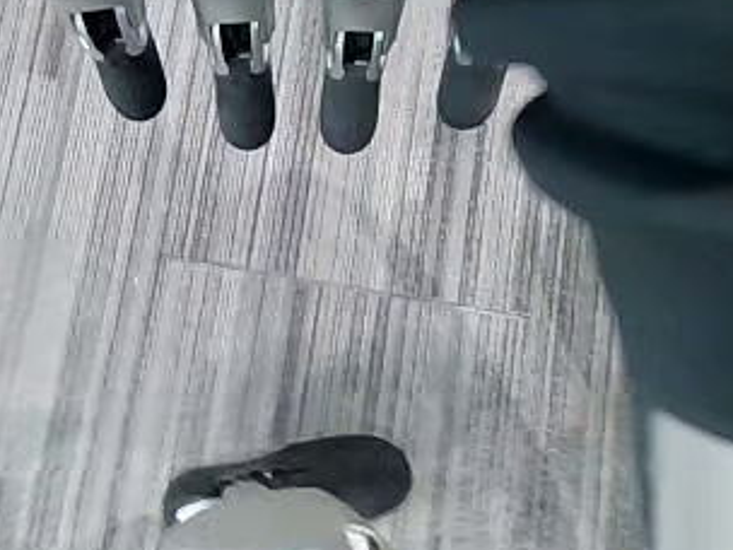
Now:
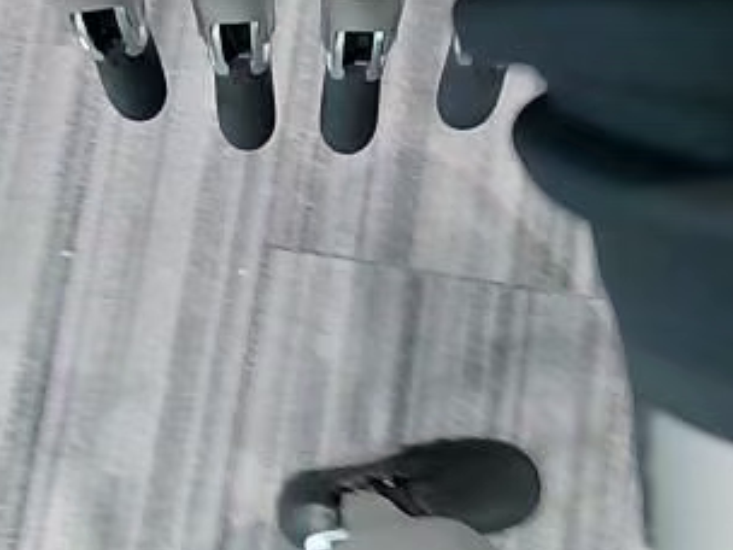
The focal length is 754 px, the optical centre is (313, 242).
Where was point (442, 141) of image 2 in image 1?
[327, 162]
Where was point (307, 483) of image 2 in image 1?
[193, 480]
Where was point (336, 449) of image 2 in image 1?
[222, 447]
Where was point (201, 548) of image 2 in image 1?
[85, 545]
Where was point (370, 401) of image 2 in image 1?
[255, 400]
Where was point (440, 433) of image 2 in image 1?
[320, 429]
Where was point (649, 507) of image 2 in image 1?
on the gripper
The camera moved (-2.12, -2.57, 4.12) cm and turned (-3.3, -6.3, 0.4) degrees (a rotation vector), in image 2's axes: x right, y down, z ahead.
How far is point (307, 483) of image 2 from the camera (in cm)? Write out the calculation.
In image 1: (193, 480)
Lens distortion: small
Without the rotation = (193, 480) rotated by (3.3, 6.3, -0.4) degrees = (280, 431)
Shift in y = 431 - 483 = -52 px
Pixels from centre = 431 - 242 = 189 px
Depth = (focal length * move down - pixels from centre * move ahead) / shift = (754 * (-2.57) - 189 * 4.12) / (-52) = (-1937.78 - 778.68) / (-52) = -2716.46 / (-52) = 52.2 cm
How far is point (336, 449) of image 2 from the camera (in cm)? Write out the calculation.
In image 1: (222, 447)
Lens distortion: small
Without the rotation = (222, 447) rotated by (3.3, 6.3, -0.4) degrees = (307, 400)
Shift in y = 400 - 449 = -49 px
Pixels from centre = 400 - 242 = 158 px
Depth = (focal length * move down - pixels from centre * move ahead) / shift = (754 * (-2.57) - 158 * 4.12) / (-49) = (-1937.78 - 650.96) / (-49) = -2588.74 / (-49) = 52.8 cm
